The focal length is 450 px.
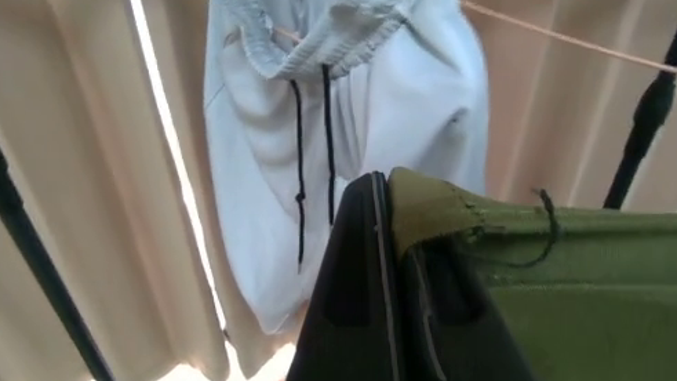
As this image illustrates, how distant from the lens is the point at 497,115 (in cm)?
83.1

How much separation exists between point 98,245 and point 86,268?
0.176 feet

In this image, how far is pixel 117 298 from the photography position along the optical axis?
3.032ft

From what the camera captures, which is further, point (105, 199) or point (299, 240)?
point (105, 199)

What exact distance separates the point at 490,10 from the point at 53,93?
2.276 feet

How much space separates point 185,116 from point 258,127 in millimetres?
236

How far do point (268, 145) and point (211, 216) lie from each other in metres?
0.325

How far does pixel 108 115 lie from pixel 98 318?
1.454 ft

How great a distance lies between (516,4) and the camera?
73.6 centimetres

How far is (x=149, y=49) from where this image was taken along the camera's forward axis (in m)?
0.649

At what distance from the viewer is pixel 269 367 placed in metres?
1.101

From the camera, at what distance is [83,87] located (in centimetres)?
70.9

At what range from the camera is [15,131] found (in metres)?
0.685

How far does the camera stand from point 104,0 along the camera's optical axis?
0.617m

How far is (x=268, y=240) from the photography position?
0.596 metres

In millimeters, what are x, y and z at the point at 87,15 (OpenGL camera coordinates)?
(-345, 240, -635)

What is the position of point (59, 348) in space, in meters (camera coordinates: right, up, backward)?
(-0.602, -0.343, -0.969)

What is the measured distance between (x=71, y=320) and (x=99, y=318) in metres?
0.384

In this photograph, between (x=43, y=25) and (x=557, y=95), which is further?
(x=557, y=95)

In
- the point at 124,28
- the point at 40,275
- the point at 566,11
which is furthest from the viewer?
the point at 566,11

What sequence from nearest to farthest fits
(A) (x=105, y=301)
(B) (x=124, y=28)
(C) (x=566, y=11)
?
(B) (x=124, y=28) < (C) (x=566, y=11) < (A) (x=105, y=301)

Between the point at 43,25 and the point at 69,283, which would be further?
the point at 69,283

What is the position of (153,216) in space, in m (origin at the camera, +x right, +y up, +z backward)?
(-0.337, -0.047, -0.831)
